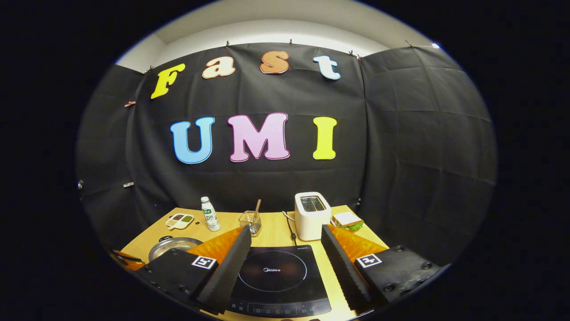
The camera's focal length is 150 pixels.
<question>depth of the sandwich at <347, 220></question>
<answer>about 57.7 centimeters</answer>
<question>Please verify whether the lens is less than 90 centimeters from the point at <323, 251>. Answer yes or no.</question>
<answer>yes</answer>
<question>Could you estimate how far the point at <267, 211> is from the camera?</question>
<answer>about 97.9 centimeters</answer>
